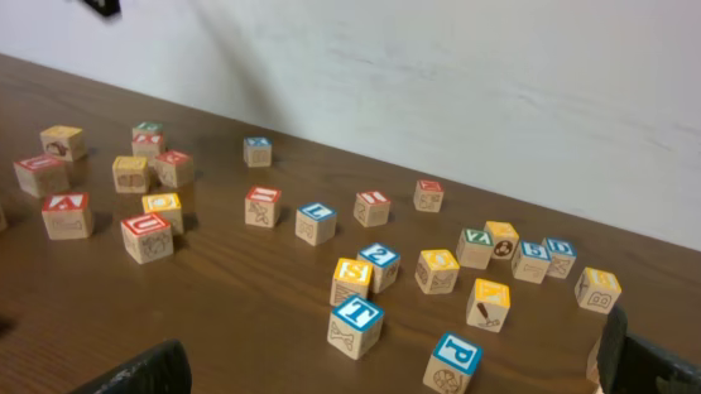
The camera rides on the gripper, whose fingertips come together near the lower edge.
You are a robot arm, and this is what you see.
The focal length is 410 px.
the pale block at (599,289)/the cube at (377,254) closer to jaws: cube
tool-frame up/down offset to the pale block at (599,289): down by 15.4 cm
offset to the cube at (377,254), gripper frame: left by 1.5 cm, down by 10.7 cm, forward by 25.6 cm
